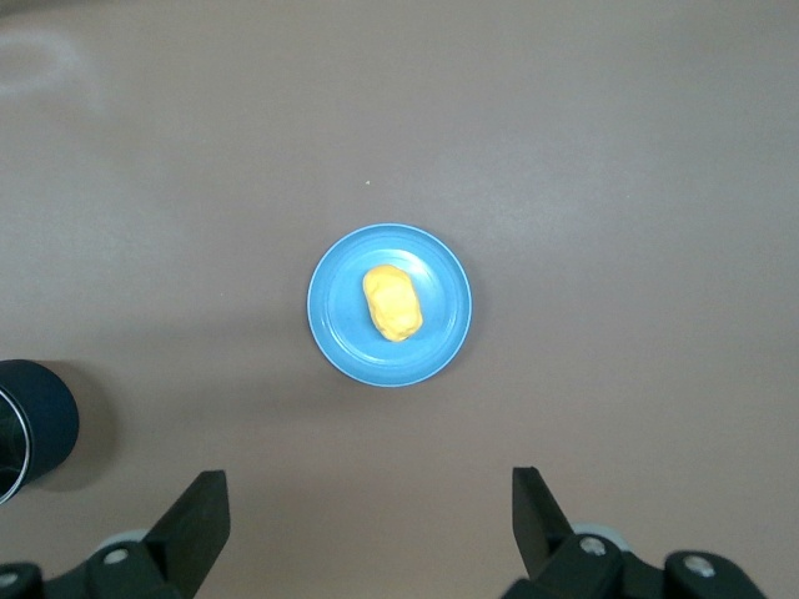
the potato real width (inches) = 2.3
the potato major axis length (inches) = 3.5
